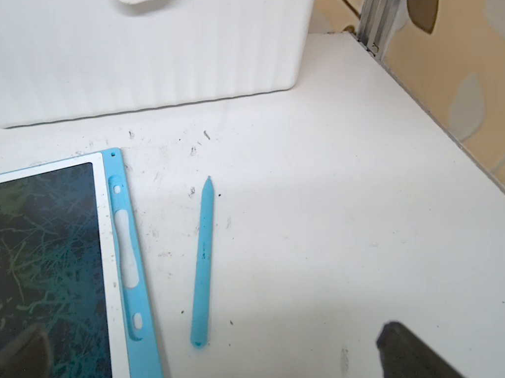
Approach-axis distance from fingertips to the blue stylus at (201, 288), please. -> That'd be 3in.
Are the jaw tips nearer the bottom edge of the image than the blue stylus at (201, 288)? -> Yes.
